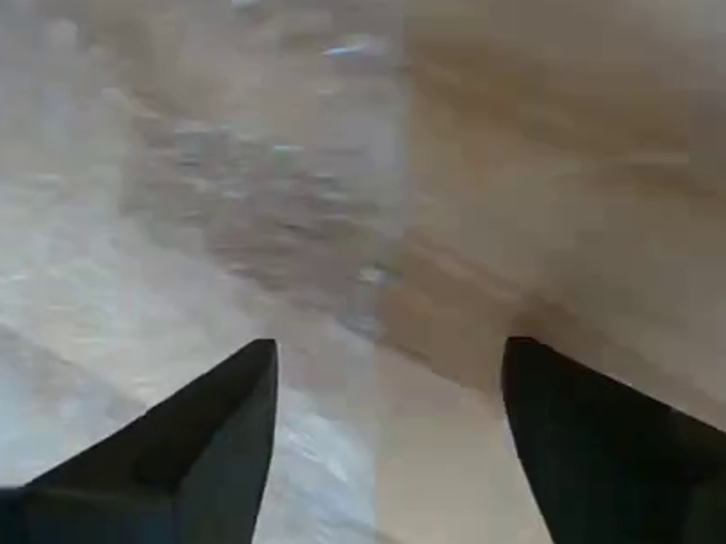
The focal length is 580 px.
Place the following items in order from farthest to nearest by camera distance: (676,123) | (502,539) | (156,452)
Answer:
(502,539) → (676,123) → (156,452)

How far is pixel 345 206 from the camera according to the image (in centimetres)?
11.4

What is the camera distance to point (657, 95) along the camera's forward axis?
0.094m

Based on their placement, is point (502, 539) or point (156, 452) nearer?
point (156, 452)

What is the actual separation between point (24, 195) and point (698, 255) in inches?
5.63

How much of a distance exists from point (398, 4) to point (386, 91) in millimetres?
15

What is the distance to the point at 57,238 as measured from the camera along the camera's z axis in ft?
0.447

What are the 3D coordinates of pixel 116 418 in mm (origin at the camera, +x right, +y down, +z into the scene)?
(-65, 39, 151)

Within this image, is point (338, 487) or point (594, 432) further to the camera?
point (338, 487)

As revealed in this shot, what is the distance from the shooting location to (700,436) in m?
0.070

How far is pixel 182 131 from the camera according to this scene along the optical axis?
0.118 metres

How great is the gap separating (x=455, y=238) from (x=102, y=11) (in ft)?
0.274

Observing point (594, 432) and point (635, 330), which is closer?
point (594, 432)

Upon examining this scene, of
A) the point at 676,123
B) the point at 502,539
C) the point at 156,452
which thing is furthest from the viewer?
the point at 502,539

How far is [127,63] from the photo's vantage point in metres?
0.116

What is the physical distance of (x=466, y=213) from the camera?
108mm

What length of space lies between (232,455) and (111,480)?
0.064ft

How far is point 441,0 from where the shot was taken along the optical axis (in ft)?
0.319

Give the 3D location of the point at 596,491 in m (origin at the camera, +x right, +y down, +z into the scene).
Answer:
(0.031, 0.029, 0.077)

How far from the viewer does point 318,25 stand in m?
0.104

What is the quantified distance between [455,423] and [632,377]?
0.118 feet

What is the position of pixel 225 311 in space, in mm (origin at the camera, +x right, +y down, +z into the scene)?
(-31, 9, 130)

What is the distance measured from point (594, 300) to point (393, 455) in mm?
56
